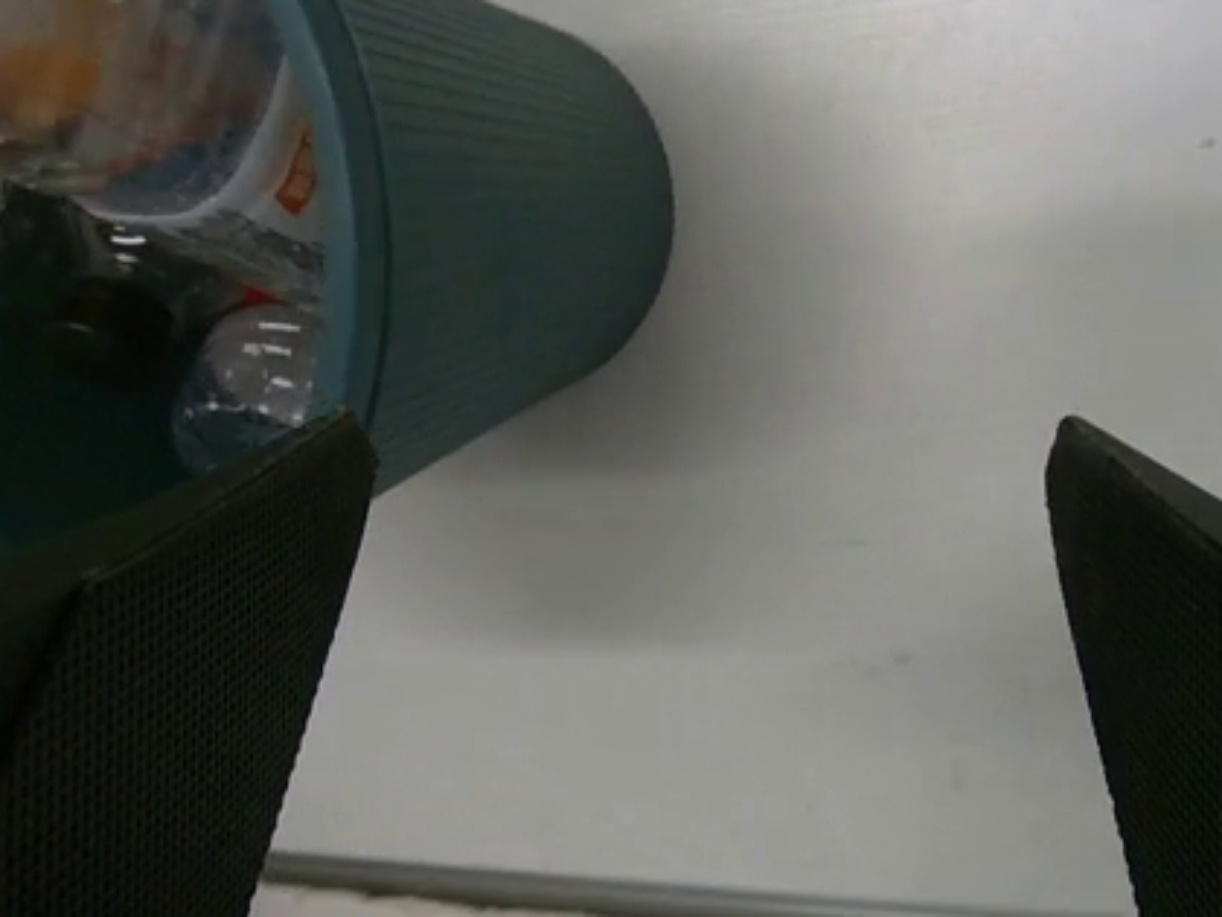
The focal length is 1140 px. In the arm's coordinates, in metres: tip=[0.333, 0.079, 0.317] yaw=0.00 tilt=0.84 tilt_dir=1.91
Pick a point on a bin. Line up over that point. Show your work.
Bin: at (507, 219)
Spot straight below the gripper: (1020, 270)
Gap right in the image: about -0.123 m
Gap up in the image: about 0.021 m
Image right, in the arm's axes = (cos(yaw), sin(yaw)) = (cos(0.00), sin(0.00)) = (1.000, 0.000)
Image up, in the arm's axes = (-sin(yaw), cos(yaw)) = (0.000, 1.000)
Move = gap right * image right + gap up * image up = -0.123 * (1.000, 0.000) + 0.021 * (0.000, 1.000) = (-0.123, 0.021) m
Target = tip + move = (0.333, 0.079) + (-0.123, 0.021) = (0.210, 0.100) m
Length of the move = sqrt((-0.123)^2 + 0.021^2) = 0.125 m
Lined up before the move (within 0.02 m)? 0.125 >= 0.02, so no
